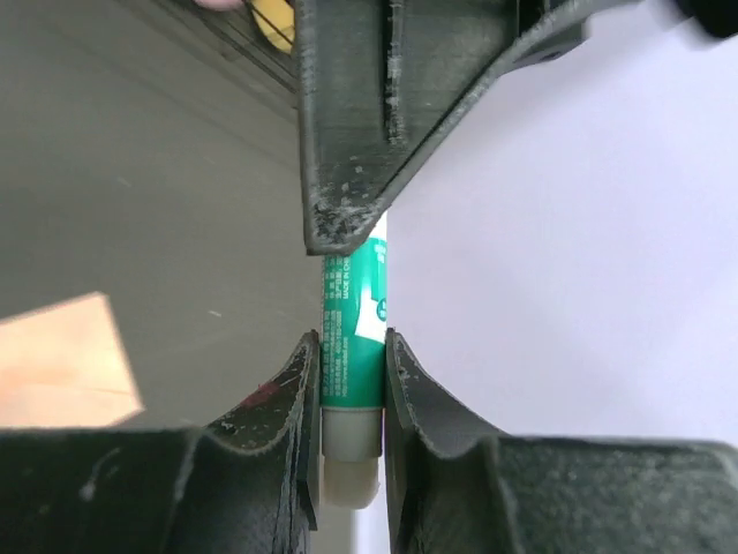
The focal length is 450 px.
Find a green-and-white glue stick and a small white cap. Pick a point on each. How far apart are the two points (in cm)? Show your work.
Green-and-white glue stick: pixel (354, 279), depth ~ 12.7 cm
Small white cap: pixel (349, 481), depth ~ 12.8 cm
Offset in the image plane ~ 5.8 cm
Depth offset = 12.8 - 12.7 = 0.1 cm
Total distance = sqrt(offset in the image plane**2 + depth offset**2) = sqrt(5.8**2 + 0.1**2) = 5.8 cm
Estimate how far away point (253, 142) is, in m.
0.561
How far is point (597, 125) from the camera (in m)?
0.635
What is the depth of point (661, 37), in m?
0.607
